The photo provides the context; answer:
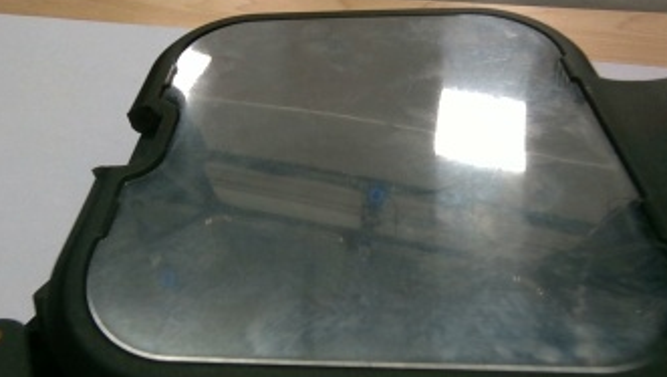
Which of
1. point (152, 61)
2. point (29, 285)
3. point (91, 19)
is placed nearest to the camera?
point (29, 285)

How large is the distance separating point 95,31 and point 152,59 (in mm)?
56

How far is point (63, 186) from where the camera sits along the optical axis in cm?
18.1

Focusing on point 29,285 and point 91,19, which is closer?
point 29,285

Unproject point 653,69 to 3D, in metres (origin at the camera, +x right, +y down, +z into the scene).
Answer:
(0.156, -0.058, 0.220)

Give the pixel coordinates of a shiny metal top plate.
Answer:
(395, 196)

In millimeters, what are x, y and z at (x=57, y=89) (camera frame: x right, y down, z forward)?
(-145, -52, 226)

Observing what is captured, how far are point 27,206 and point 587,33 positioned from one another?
1.004ft

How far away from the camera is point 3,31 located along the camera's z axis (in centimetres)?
26.9

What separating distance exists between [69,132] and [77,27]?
0.336 feet

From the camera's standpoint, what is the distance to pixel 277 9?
0.308m

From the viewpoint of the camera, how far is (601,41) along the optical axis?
0.260m

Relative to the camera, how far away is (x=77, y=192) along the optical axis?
0.584ft

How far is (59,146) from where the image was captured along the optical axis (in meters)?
0.197

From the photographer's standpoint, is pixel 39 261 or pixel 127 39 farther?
pixel 127 39

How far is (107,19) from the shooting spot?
31.5cm

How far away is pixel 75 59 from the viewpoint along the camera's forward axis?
0.244m
